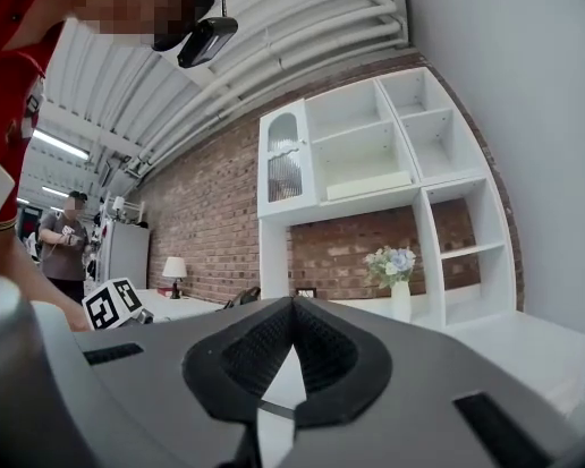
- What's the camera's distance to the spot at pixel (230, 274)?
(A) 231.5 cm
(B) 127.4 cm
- (B) 127.4 cm
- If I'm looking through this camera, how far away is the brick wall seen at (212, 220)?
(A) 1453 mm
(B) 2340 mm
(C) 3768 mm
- (A) 1453 mm
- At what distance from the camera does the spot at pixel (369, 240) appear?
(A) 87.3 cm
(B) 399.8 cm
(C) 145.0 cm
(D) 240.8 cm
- (A) 87.3 cm
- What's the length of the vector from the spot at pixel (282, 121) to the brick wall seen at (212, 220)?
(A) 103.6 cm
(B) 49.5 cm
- (A) 103.6 cm
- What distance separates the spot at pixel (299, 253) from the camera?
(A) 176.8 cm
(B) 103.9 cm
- (B) 103.9 cm
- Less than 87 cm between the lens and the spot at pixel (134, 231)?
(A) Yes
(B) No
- (B) No
